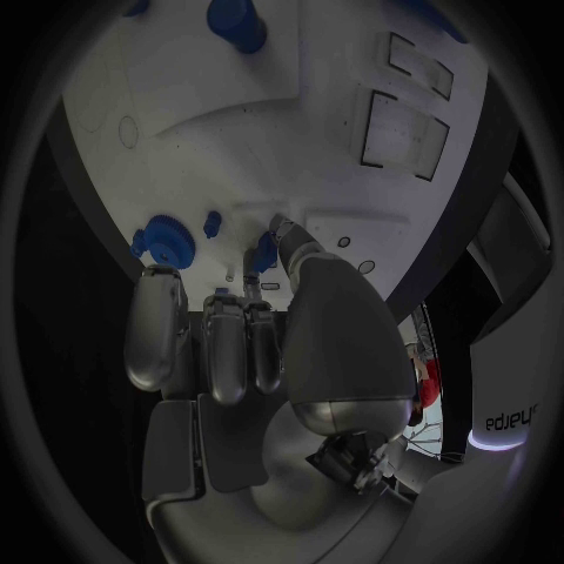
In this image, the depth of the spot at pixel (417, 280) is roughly 20.9 centimetres.
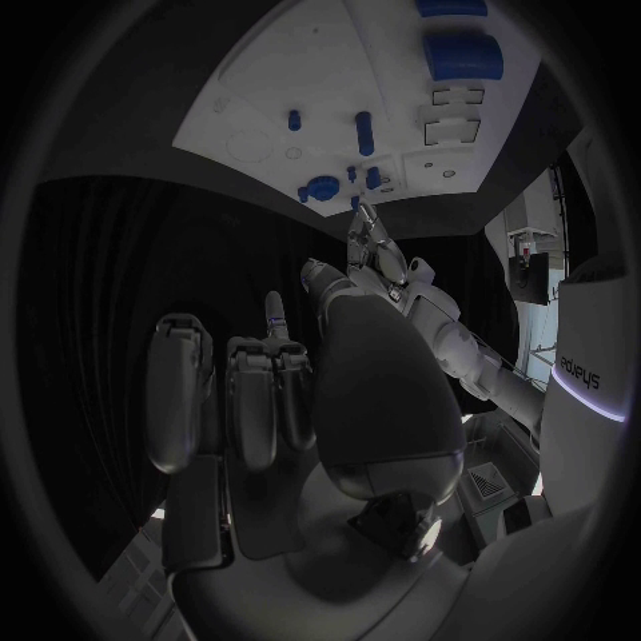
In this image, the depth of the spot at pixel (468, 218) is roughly 40.4 centimetres.
